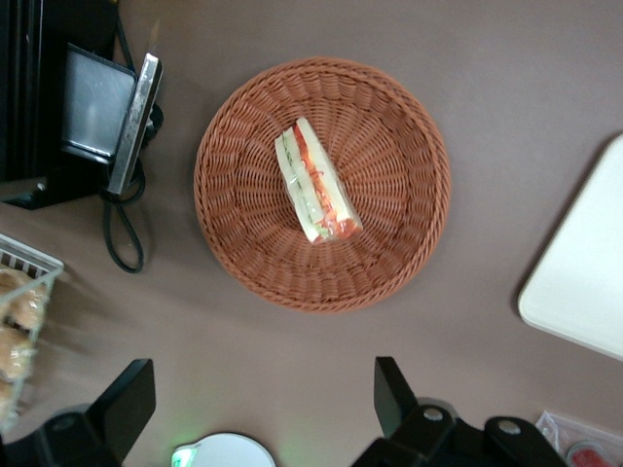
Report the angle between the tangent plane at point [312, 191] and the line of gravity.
45 deg
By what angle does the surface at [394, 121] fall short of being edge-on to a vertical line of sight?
26 deg
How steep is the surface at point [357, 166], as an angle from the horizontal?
6 deg
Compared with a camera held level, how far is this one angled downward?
74 deg
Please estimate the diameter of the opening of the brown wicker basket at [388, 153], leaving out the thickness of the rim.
273 millimetres
